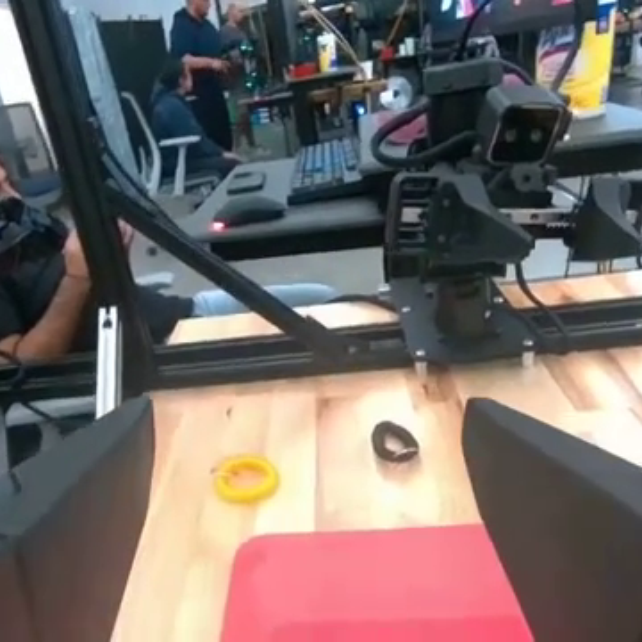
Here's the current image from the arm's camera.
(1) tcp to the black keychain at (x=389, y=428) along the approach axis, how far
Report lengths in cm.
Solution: Looks like 35.7 centimetres.
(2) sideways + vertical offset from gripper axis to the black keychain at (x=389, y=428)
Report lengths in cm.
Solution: It's 10.6 centimetres to the right and 21.4 centimetres down.
